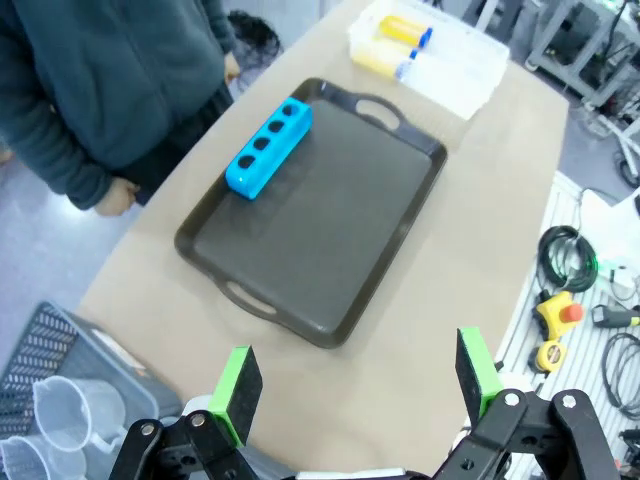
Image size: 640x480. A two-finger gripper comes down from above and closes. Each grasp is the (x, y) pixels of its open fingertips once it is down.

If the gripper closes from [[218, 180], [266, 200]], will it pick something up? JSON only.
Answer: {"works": false, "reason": "off_balance"}

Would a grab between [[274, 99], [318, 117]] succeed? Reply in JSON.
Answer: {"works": false, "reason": "off_balance"}

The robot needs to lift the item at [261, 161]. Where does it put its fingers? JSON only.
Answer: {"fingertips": [[248, 135], [295, 155]]}

